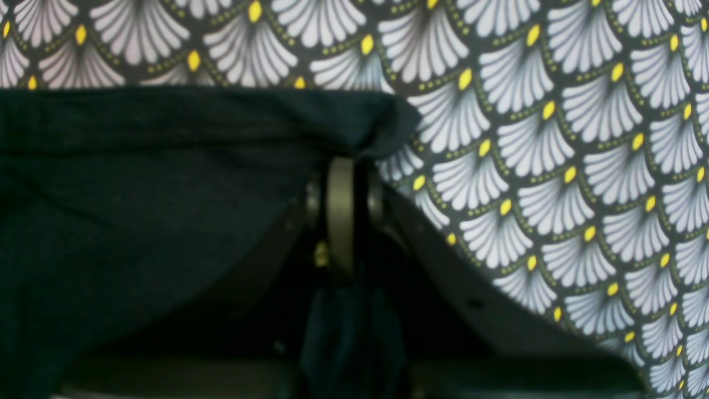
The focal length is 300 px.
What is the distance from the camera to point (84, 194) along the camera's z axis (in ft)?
0.361

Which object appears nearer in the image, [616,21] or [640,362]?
[616,21]

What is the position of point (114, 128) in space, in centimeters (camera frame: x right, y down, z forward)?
(-8.3, -2.5, 10.5)

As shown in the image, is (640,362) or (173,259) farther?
(640,362)

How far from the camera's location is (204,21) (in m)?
0.102

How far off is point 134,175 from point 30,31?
57 mm

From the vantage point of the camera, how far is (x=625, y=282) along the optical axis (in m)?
0.139

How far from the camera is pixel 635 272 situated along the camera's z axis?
0.137 metres

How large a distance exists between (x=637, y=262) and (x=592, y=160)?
0.185ft

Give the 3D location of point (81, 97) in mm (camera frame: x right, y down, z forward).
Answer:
(-94, -35, 103)

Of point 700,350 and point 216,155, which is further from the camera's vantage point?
point 700,350

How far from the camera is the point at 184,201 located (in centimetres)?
11.2

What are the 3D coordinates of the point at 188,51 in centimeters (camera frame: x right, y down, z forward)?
(-5.7, -5.1, 10.3)

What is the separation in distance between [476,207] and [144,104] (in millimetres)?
129

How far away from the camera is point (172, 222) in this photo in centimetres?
11.3

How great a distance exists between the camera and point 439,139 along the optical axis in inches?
4.58

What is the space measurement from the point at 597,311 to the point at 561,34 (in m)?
0.125

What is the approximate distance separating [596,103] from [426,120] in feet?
0.216

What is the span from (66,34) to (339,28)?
92 millimetres

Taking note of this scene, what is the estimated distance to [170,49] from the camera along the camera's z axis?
10.3cm

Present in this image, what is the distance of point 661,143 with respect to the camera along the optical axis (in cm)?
12.0
